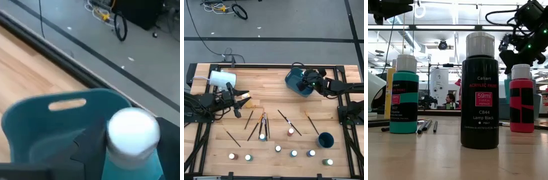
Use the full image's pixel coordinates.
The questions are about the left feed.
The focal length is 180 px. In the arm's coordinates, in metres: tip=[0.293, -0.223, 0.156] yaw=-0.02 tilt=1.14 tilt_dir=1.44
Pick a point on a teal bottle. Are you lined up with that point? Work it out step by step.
Teal bottle: at (131, 135)
Going straight down, the gripper lands at: (133, 133)
Gap right in the picture ≈ -0.007 m
Gap up in the picture ≈ -0.011 m
Picture right, in the arm's axes = (cos(yaw), sin(yaw)) = (cos(-0.02), sin(-0.02)) = (1.000, -0.020)
Picture up, in the arm's axes = (-sin(yaw), cos(yaw)) = (0.020, 1.000)
Move = gap right × picture right + gap up × picture up = -0.007 × (1.000, -0.020) + (-0.011) × (0.020, 1.000) = (-0.007, -0.011) m
New position = tip + move = (0.293, -0.223) + (-0.007, -0.011) = (0.286, -0.234) m
Length of the move = √((-0.007)² + (-0.011)²) = 0.013 m
Lined up (within 0.02 m)? 0.013 < 0.02, so yes
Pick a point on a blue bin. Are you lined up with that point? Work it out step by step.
Blue bin: at (34, 121)
Going straight down, the gripper lands at: (133, 133)
Gap right in the picture ≈ -0.089 m
Gap up in the picture ≈ 0.076 m
Picture right, in the arm's axes = (cos(yaw), sin(yaw)) = (cos(-0.02), sin(-0.02)) = (1.000, -0.020)
Picture up, in the arm's axes = (-sin(yaw), cos(yaw)) = (0.020, 1.000)
Move = gap right × picture right + gap up × picture up = -0.089 × (1.000, -0.020) + 0.076 × (0.020, 1.000) = (-0.087, 0.078) m
New position = tip + move = (0.293, -0.223) + (-0.087, 0.078) = (0.206, -0.145) m
Length of the move = √((-0.087)² + 0.078²) = 0.117 m
Lined up (within 0.02 m)? 0.117 ≥ 0.02, so no
